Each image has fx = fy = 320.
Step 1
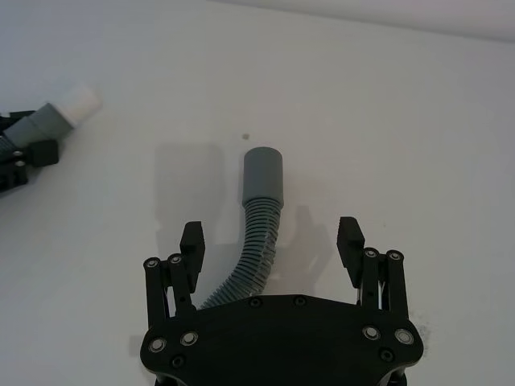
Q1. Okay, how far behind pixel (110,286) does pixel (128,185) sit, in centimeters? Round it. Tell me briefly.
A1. 3 centimetres behind.

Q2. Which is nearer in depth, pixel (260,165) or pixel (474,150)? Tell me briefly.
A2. The closer one is pixel (260,165).

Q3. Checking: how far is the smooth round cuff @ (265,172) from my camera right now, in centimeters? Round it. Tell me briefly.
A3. The smooth round cuff @ (265,172) sits about 21 centimetres away.

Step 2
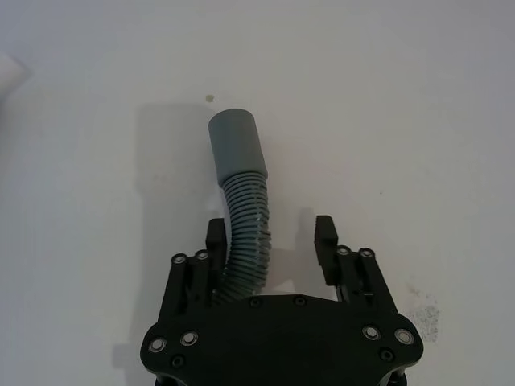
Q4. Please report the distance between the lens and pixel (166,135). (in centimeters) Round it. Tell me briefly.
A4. 21 centimetres from the camera.

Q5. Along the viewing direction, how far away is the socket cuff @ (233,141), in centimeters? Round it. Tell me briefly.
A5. It's roughly 18 centimetres from the lens.

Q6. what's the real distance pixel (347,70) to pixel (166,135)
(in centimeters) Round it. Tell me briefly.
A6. Roughly 14 centimetres in a straight line.

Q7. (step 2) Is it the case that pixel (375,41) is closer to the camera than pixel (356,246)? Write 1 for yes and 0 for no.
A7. 0

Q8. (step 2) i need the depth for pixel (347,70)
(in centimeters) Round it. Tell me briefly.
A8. About 23 centimetres.

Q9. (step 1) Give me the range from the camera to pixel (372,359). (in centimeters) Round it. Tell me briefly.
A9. About 10 centimetres from the camera.

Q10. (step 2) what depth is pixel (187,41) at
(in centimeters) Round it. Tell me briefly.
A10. Estimated at 24 centimetres.

